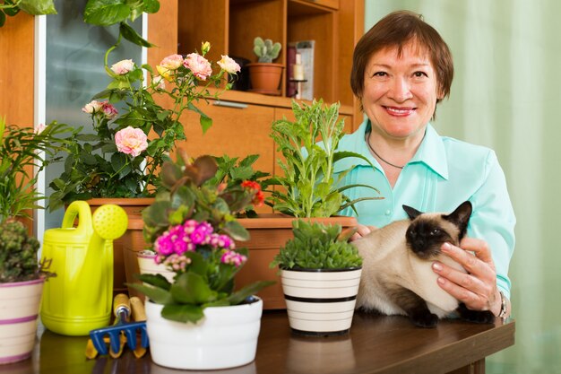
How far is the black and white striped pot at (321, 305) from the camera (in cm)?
98.5
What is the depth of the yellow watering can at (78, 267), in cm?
99.2
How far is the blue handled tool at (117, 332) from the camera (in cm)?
88.2
